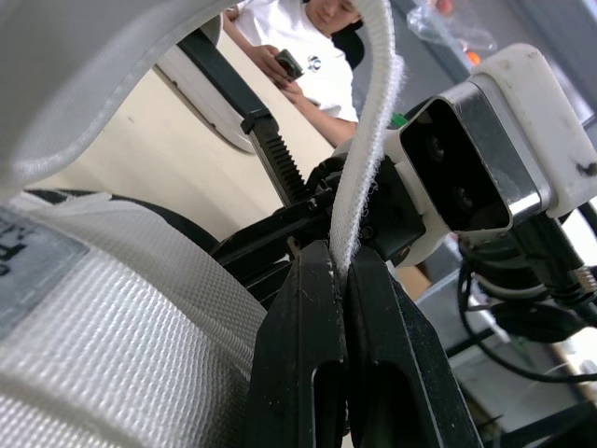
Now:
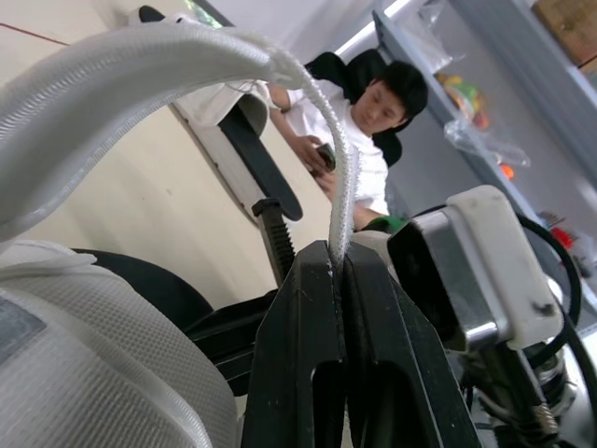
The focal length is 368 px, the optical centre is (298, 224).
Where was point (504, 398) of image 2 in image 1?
[539, 269]
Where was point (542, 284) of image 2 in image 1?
[585, 142]
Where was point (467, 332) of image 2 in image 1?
[511, 206]
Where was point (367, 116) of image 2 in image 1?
[323, 13]
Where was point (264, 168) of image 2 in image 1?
[230, 81]
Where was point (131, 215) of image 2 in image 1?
[97, 149]
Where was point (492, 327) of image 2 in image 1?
[536, 196]
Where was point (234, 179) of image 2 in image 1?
[200, 97]
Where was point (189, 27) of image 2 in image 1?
out of view
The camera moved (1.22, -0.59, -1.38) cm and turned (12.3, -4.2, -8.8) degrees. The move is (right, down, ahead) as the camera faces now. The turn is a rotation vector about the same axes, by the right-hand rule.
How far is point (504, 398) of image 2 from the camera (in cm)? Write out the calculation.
In image 1: (539, 269)
Lens distortion: small
With the camera's turn undone = (539, 269) rotated by (-12.3, 4.2, 8.8) degrees = (580, 402)
Shift in x = 580 - 504 = 76 px
Pixels from centre = 580 - 298 = 282 px
Depth = (focal length * move right - pixels from centre * move ahead) / shift = (368 * 1.22 - 282 * (-1.38)) / 76 = (448.96 - (-389.16)) / 76 = 838.12 / 76 = 11.0 cm
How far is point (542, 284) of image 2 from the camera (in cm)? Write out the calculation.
In image 1: (585, 142)
Lens distortion: small
With the camera's turn undone = (585, 142) rotated by (-12.3, 4.2, 8.8) degrees = (631, 268)
Shift in x = 631 - 542 = 89 px
Pixels from centre = 631 - 298 = 333 px
Depth = (focal length * move right - pixels from centre * move ahead) / shift = (368 * 1.22 - 333 * (-1.38)) / 89 = (448.96 - (-459.54)) / 89 = 908.5 / 89 = 10.2 cm
